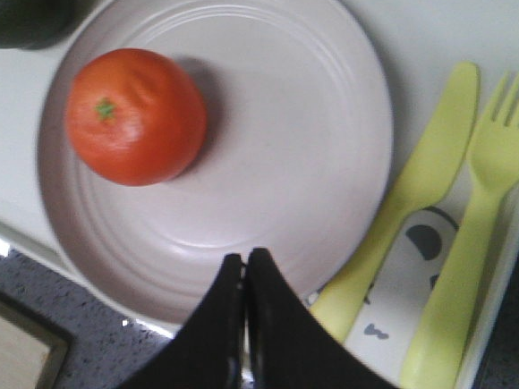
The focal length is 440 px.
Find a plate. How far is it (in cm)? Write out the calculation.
Pixel: (286, 178)
Edge pixels: (39, 172), (388, 100)
Size in pixels = √((388 − 39)² + (172 − 100)²) = 356 px
Physical size ≈ 19.7 cm
Distance from the camera = focal length × physical size ÷ size in pixels = 440 × 19.7 ÷ 356 = 24.3 cm
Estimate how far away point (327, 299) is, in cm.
21.2
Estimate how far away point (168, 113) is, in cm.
20.5
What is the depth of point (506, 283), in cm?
19.0
